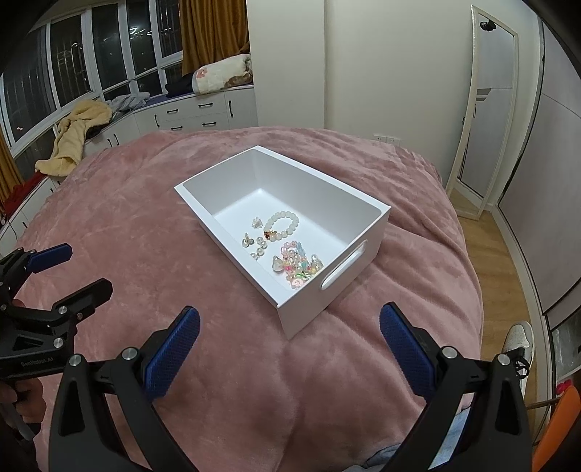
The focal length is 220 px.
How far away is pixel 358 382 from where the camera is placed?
0.20 m

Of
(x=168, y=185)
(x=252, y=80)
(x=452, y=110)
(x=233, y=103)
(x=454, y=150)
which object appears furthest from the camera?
(x=233, y=103)

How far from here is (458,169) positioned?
101.3cm

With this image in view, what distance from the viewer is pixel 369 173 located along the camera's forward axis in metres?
0.44

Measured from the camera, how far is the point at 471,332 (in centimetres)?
20.4

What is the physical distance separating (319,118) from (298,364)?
1.16 meters

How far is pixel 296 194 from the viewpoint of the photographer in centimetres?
38.0

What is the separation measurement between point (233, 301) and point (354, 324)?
0.16 m

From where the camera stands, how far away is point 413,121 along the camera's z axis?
39.43 inches

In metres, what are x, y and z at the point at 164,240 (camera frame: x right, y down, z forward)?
(-0.243, 0.000, 0.379)

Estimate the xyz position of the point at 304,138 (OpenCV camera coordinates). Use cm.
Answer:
(3.7, -28.8, 57.8)

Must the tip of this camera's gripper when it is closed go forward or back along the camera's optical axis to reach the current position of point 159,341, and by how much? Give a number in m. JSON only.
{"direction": "back", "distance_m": 0.056}

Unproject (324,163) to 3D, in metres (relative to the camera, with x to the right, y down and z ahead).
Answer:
(0.072, -0.169, 0.467)

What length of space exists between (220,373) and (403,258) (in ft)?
0.97

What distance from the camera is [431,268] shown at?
0.912ft

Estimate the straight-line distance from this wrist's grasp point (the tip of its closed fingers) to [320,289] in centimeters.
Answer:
10.2

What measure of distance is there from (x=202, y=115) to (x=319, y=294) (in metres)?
1.78

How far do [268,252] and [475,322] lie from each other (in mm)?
335

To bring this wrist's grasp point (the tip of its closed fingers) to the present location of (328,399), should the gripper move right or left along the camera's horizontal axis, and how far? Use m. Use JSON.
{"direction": "right", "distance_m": 0.038}

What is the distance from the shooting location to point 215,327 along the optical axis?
0.875 feet

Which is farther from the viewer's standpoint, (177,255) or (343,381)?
(177,255)

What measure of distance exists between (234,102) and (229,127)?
0.23m

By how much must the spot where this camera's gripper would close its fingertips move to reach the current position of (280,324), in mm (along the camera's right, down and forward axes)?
(-15, 69, 140)

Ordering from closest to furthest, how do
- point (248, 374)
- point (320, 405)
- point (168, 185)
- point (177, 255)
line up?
point (320, 405) < point (248, 374) < point (177, 255) < point (168, 185)

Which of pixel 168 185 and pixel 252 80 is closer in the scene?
pixel 168 185

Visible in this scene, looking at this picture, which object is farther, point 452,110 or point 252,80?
point 252,80

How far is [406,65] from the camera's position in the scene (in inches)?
30.15
